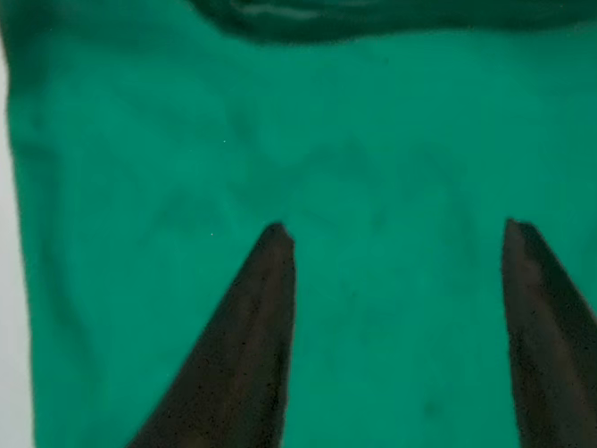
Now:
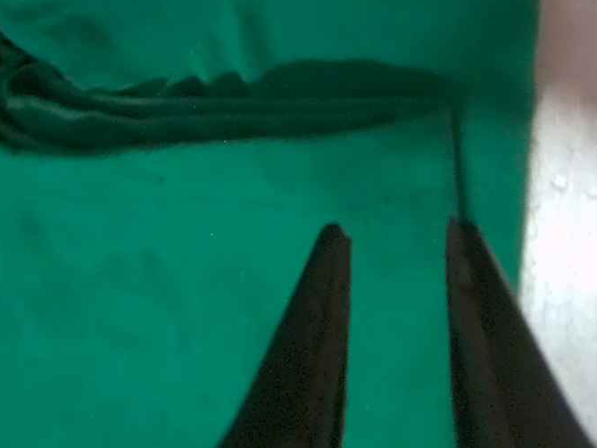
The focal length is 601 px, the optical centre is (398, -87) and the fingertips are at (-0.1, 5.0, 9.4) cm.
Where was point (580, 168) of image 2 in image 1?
out of view
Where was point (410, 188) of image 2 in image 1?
out of view
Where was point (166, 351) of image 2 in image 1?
[361, 230]
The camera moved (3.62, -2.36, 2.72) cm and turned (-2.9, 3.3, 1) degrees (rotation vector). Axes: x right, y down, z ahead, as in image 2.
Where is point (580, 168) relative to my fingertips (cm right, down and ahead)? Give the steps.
Same point in image 1: out of view, so can't triangulate
Depth ≈ 11.6 cm
Right of the camera ≈ 3.5 cm
Down from the camera ≈ 4.6 cm
Offset = (right, down, depth) - fingertips = (3.5, 4.6, 11.6) - (-0.1, 5.0, 9.4) = (3.6, -0.4, 2.2) cm
Would closing now pinch that exact spot? no
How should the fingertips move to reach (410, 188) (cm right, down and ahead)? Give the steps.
Same point in image 1: out of view, so can't triangulate
Depth ≈ 12.6 cm
Right of the camera ≈ 0.3 cm
Down from the camera ≈ 5.4 cm
Offset = (right, down, depth) - fingertips = (0.3, 5.4, 12.6) - (-0.1, 5.0, 9.4) = (0.4, 0.4, 3.2) cm
Would closing now pinch that exact spot? no
